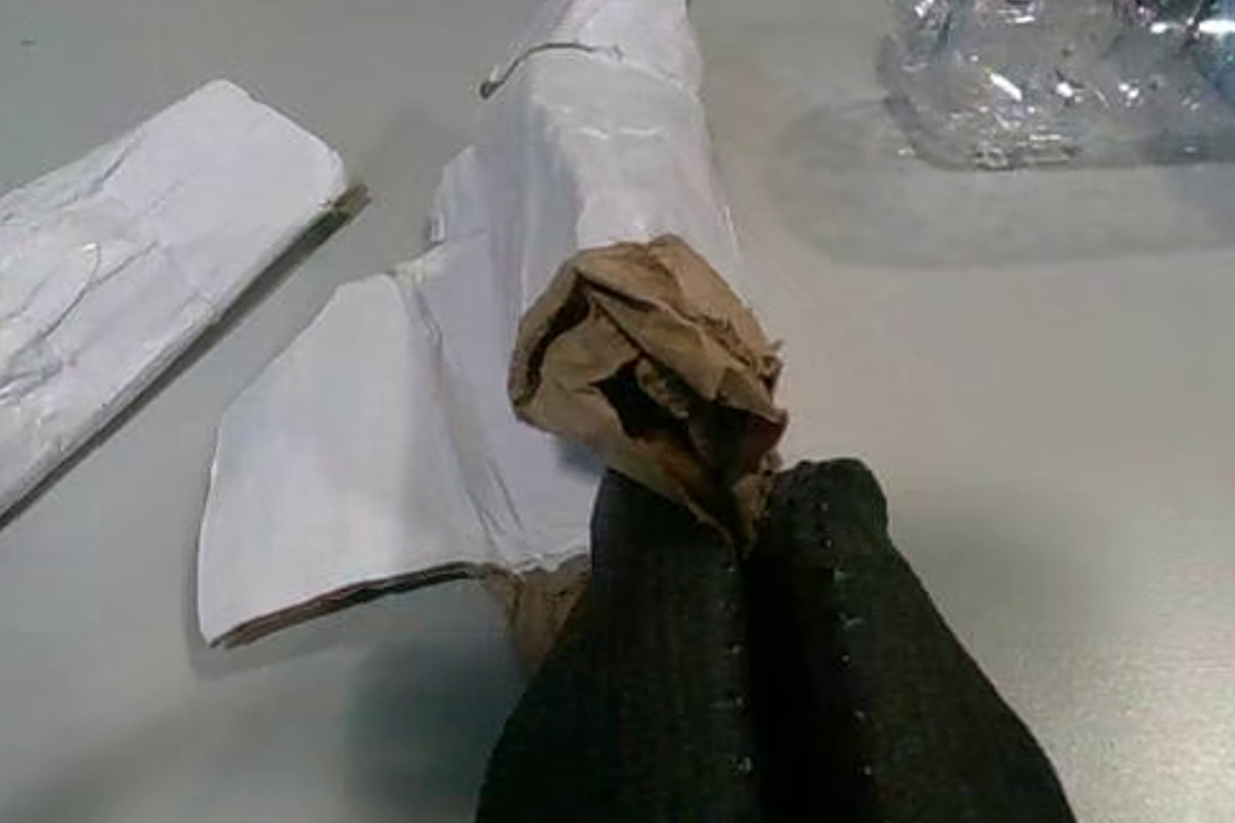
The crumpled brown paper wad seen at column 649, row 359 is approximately 2.2 cm in width.
